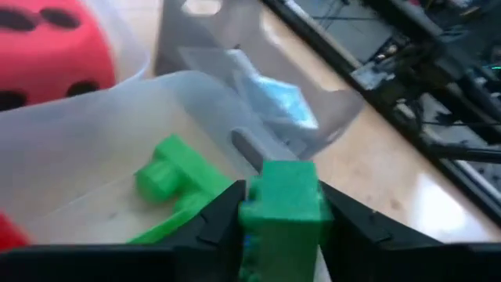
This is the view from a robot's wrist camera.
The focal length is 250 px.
How far in the gripper's pointing direction does the red die at <56, 62> lie beyond the fingertips? Report lengths in cm. Answer: About 2.6 centimeters
Say the move that gets the fingers lined up with the red die at <56, 62>. Report lengths in cm. Answer: Left: 10.2 centimeters, up: 5.1 centimeters
